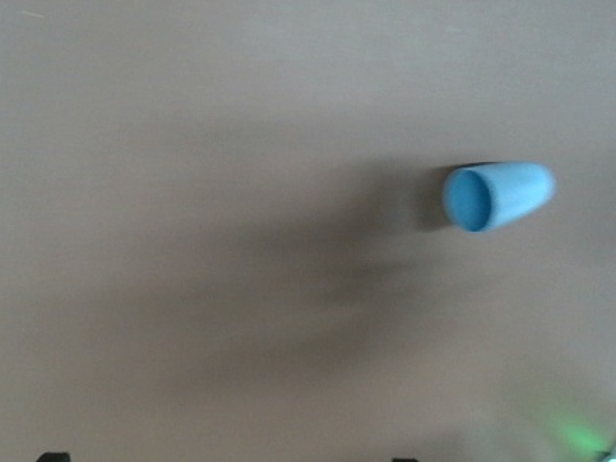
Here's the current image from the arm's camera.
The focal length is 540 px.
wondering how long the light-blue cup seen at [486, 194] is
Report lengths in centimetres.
13.8 cm
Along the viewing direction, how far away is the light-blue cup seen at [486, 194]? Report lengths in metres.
0.635 m
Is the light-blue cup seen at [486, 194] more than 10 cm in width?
no
